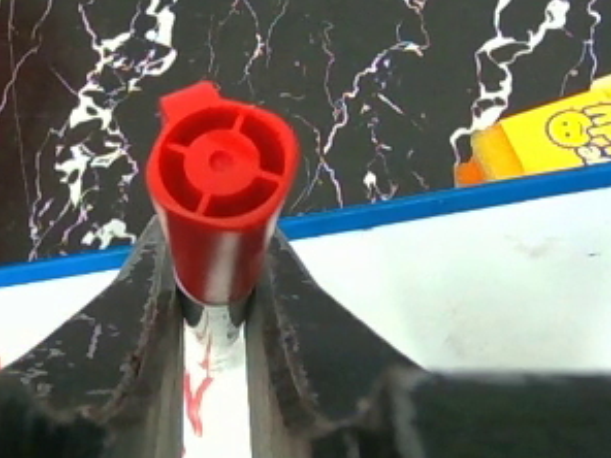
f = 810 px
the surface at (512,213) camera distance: 21 cm.
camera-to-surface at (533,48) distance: 41 cm.
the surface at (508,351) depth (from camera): 21 cm.
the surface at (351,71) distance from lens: 43 cm.
